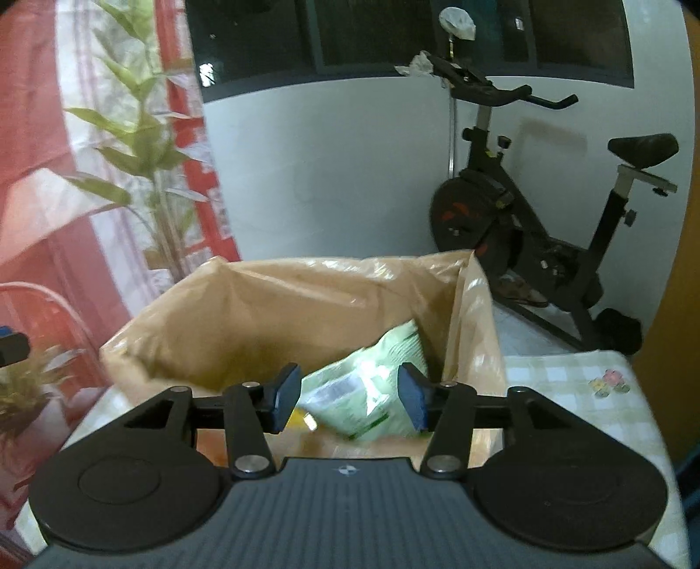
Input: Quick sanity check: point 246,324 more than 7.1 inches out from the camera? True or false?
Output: True
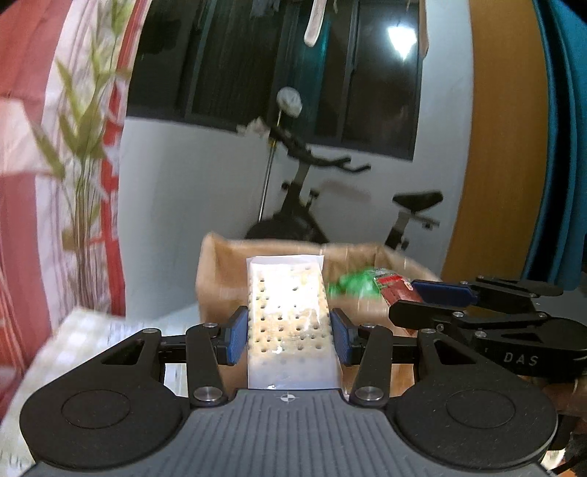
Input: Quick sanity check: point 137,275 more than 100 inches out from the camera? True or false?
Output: False
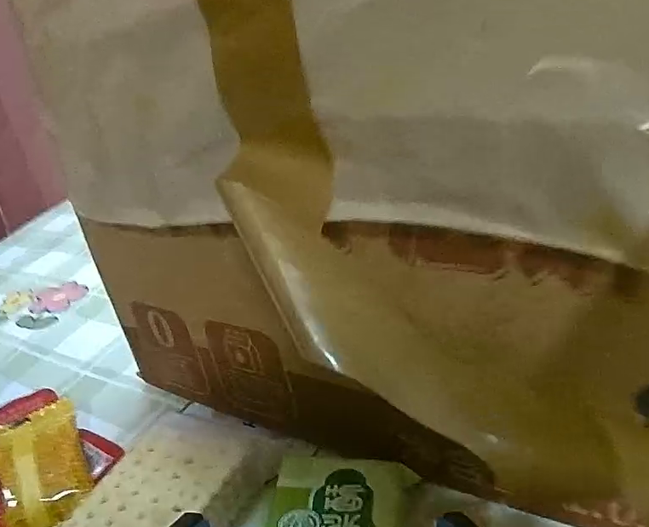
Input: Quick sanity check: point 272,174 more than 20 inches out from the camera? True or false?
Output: False
